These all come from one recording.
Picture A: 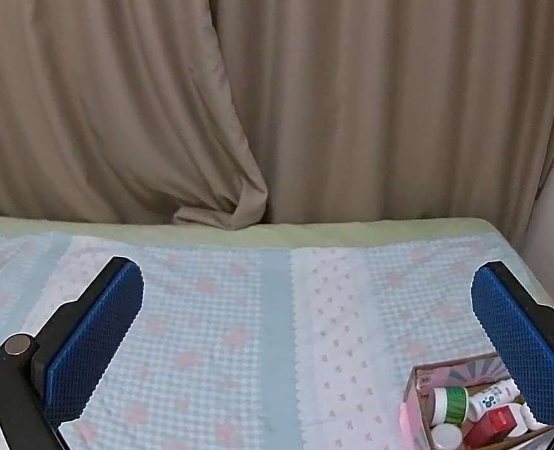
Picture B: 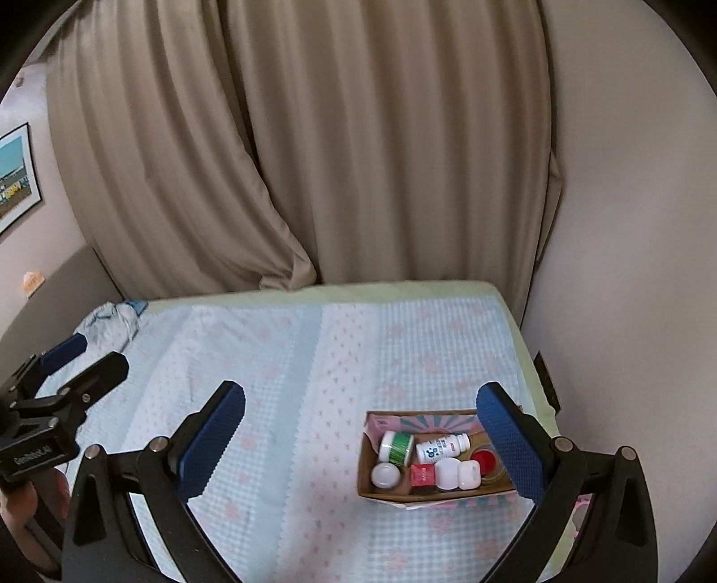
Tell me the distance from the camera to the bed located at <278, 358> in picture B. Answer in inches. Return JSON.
{"value_in": 29.4}

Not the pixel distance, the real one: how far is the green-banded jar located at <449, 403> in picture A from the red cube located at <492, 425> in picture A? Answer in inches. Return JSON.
{"value_in": 3.4}

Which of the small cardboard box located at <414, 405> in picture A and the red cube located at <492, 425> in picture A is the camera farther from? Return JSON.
{"value": "small cardboard box"}

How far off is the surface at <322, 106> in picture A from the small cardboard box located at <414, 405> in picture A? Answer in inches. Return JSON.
{"value_in": 27.7}

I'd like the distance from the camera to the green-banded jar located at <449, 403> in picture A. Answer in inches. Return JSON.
{"value_in": 20.6}

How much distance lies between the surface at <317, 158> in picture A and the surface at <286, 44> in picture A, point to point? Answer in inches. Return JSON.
{"value_in": 12.2}

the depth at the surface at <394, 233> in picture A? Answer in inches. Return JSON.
{"value_in": 39.6}

